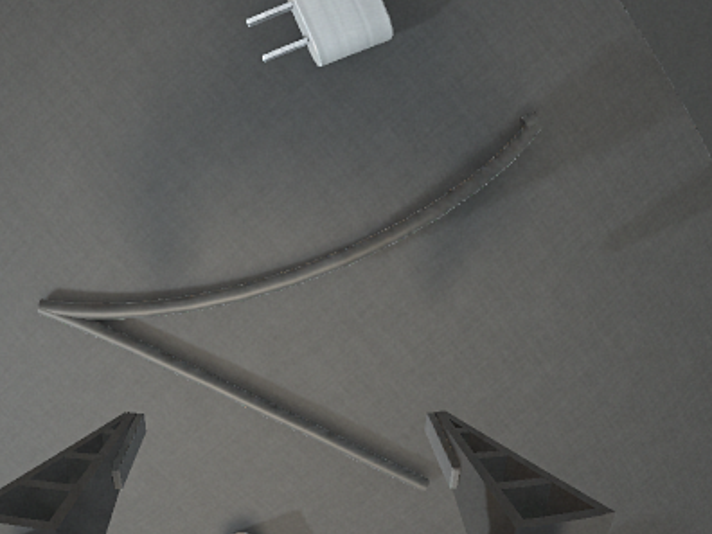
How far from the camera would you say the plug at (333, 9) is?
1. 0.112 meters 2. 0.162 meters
2
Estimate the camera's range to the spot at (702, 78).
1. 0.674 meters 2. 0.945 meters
2
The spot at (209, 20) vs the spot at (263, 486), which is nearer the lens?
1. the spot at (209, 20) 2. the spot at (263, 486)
1
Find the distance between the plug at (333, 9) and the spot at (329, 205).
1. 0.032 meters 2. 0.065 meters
2
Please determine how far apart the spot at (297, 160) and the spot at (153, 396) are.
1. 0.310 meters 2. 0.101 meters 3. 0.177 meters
2
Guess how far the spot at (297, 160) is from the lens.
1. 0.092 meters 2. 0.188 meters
2
